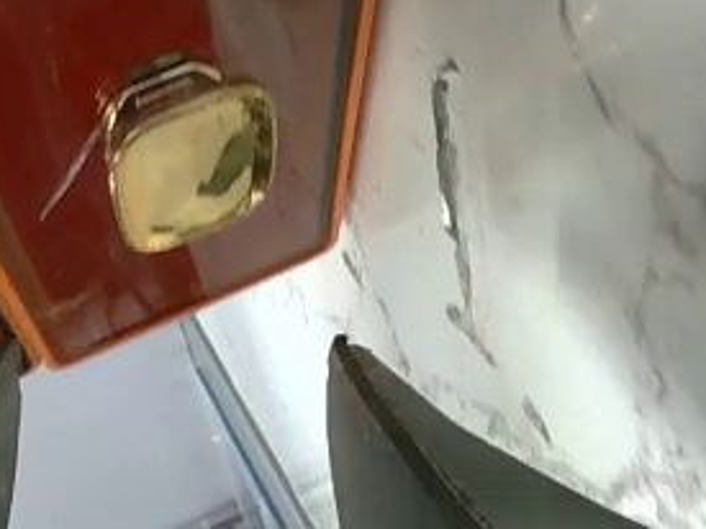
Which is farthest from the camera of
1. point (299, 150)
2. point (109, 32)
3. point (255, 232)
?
point (255, 232)

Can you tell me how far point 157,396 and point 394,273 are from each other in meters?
0.592

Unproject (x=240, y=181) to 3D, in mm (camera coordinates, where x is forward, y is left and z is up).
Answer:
(159, 18, 13)

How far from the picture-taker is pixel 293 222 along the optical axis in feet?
0.711

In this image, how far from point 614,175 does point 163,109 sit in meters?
0.061

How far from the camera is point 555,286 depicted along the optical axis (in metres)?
0.155

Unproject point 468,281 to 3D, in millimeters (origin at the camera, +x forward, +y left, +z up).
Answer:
(185, -20, -3)

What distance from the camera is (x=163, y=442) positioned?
2.671ft

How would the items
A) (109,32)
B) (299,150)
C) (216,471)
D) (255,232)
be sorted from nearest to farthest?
(109,32) < (299,150) < (255,232) < (216,471)

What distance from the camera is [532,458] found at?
0.193m

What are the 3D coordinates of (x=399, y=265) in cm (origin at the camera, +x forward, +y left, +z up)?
(21.8, -0.9, 0.0)

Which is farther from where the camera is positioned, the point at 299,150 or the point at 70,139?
the point at 299,150

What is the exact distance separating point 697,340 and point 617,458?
4.0 centimetres

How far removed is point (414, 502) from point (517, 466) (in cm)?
1.3

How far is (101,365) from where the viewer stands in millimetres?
738

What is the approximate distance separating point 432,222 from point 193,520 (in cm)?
75.1

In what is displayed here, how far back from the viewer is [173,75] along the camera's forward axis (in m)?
0.147

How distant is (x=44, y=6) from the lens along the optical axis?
0.398ft

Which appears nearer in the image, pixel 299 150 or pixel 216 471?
pixel 299 150

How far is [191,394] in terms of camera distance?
79.9 centimetres

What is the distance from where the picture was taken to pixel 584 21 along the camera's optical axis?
0.119 m

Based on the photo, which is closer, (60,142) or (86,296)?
(60,142)

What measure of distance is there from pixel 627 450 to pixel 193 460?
0.723 meters
